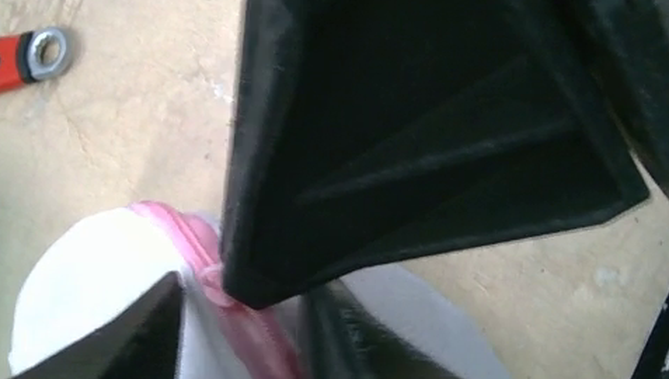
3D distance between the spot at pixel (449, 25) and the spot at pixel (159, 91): 0.28 meters.
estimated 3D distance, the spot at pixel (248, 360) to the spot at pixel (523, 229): 0.06 meters.
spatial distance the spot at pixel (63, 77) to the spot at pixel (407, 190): 0.32 meters.
